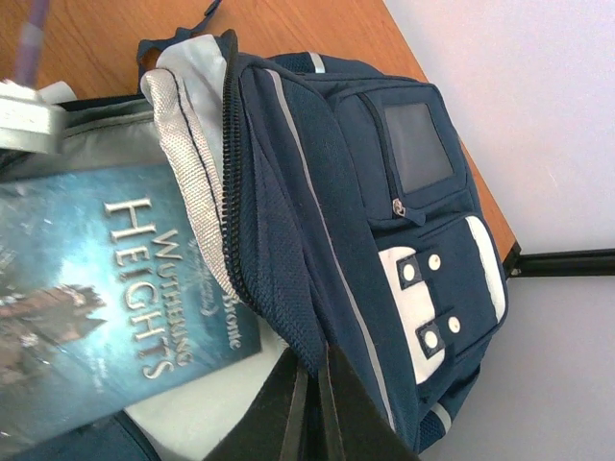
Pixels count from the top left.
Input: Camera-to-point at (139, 56) range, in centimetres? A rough figure will do.
Output: About 33cm
Input: camera to the point at (547, 386) distance pls
I need it in centimetres. A rough figure will do.
Output: About 47cm
Input: Could you check which is nearer to the camera, the point at (552, 191) or the point at (542, 89)?
Output: The point at (542, 89)
